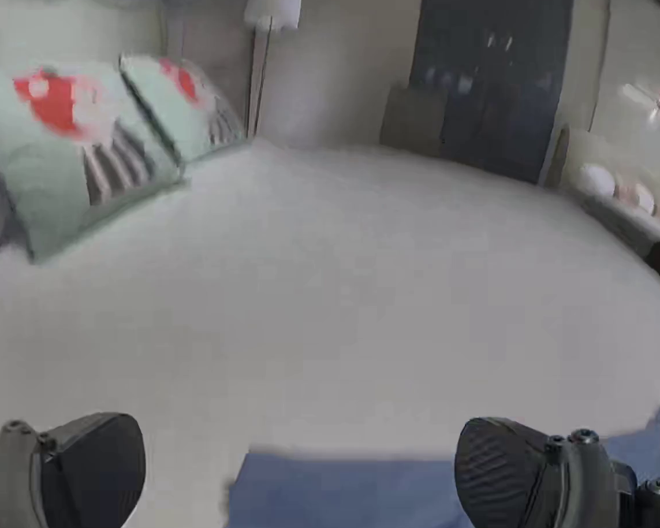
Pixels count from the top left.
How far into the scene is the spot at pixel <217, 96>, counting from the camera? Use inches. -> 39.3
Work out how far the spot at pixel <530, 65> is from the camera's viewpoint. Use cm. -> 224.3
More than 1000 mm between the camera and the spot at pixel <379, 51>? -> yes
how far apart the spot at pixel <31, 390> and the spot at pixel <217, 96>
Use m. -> 1.064
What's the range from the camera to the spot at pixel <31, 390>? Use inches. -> 8.1
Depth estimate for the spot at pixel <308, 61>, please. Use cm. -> 242.3
